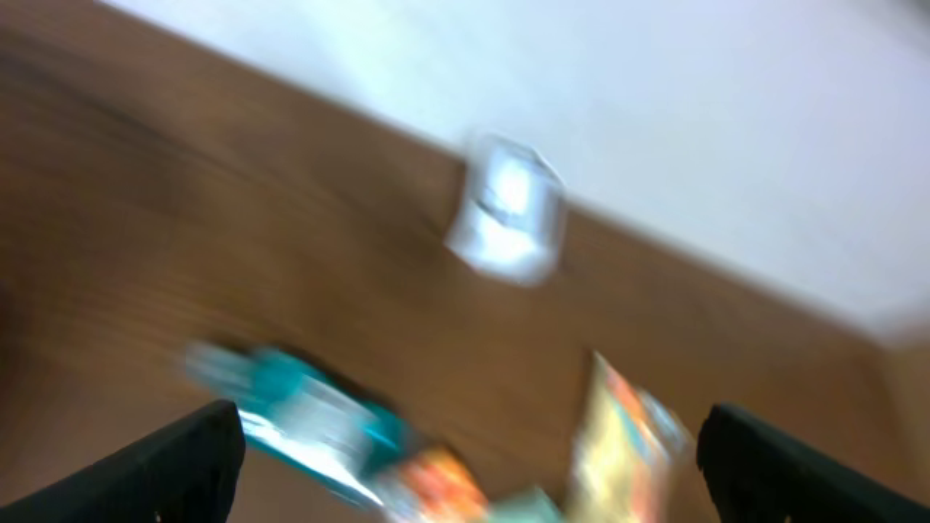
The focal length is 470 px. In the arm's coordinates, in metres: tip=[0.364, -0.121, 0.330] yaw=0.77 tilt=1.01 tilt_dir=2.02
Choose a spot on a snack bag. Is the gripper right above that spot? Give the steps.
Snack bag: at (631, 442)
Where the gripper would land: (268, 482)
Gap right in the image ≈ 0.329 m
Gap up in the image ≈ 0.042 m
Image right, in the arm's axes = (cos(yaw), sin(yaw)) = (cos(0.77), sin(0.77)) = (0.718, 0.696)
Image up, in the arm's axes = (-sin(yaw), cos(yaw)) = (-0.696, 0.718)
Move = gap right * image right + gap up * image up = 0.329 * (0.718, 0.696) + 0.042 * (-0.696, 0.718) = (0.207, 0.259) m
Goal = tip + move = (0.364, -0.121) + (0.207, 0.259) = (0.571, 0.138) m
Length of the move = sqrt(0.207^2 + 0.259^2) = 0.332 m
Lined up (within 0.02 m)? 0.332 >= 0.02, so no
